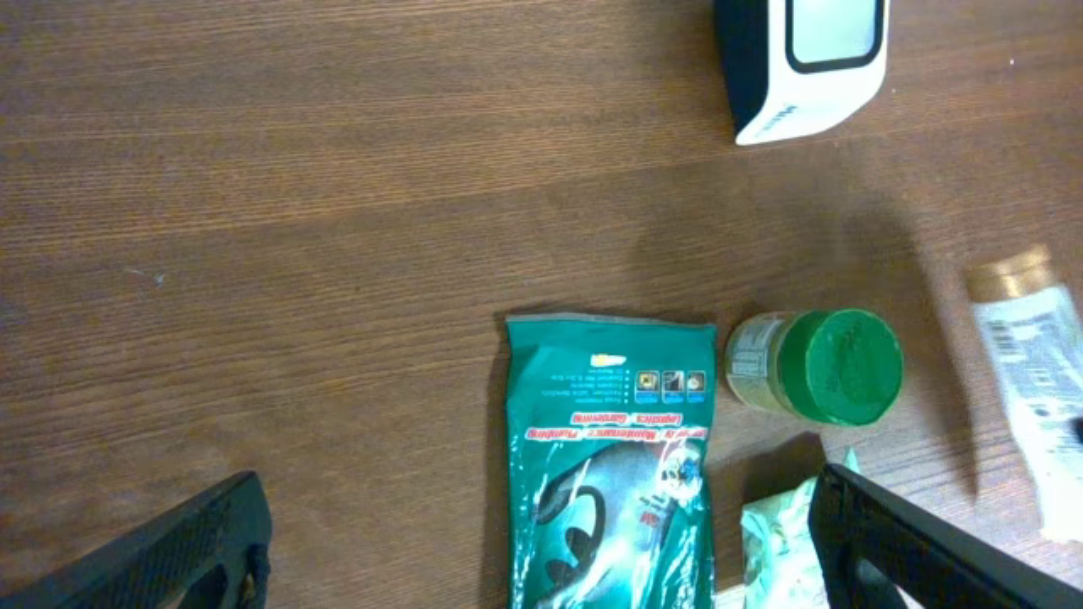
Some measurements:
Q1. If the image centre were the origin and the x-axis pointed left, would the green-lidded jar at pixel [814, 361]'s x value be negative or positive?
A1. Negative

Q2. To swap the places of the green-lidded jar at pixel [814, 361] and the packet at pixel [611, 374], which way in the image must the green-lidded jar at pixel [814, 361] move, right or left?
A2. Left

